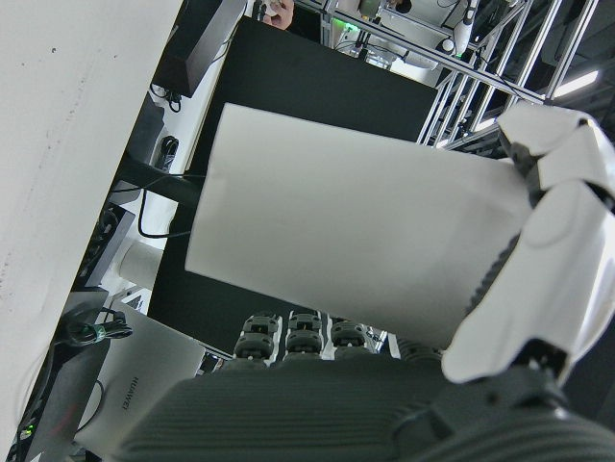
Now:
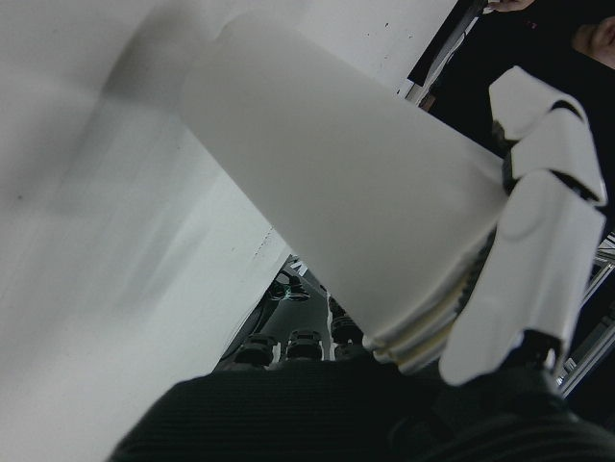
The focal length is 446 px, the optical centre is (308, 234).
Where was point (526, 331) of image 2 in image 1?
on the gripper
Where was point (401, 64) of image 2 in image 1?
[119, 84]
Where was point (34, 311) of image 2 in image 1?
out of view
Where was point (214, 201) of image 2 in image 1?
out of view
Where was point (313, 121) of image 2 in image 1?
out of view
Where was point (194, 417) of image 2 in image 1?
on the gripper
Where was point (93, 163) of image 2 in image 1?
out of view
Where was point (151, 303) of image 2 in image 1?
out of view
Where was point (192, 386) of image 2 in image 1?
on the gripper
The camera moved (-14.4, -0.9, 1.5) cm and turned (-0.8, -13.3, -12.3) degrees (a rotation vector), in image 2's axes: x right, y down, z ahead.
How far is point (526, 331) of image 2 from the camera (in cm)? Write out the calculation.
Match in image 1: it moves with the camera, so can't triangulate
Depth ≈ 7.8 cm
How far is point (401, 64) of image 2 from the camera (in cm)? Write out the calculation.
Match in image 1: (119, 84)
Lens distortion: small
Without the rotation = (119, 84) rotated by (0.8, 13.3, 12.3) degrees = (265, 62)
Shift in x = 265 - 401 = -136 px
Pixels from centre = 265 - 308 = -43 px
Depth = (focal length · move right - pixels from centre · move ahead) / shift = (446 · (-14.4) - (-43) · 1.5) / (-136) = (-6422.4 - (-64.5)) / (-136) = -6357.9 / (-136) = 46.7 cm
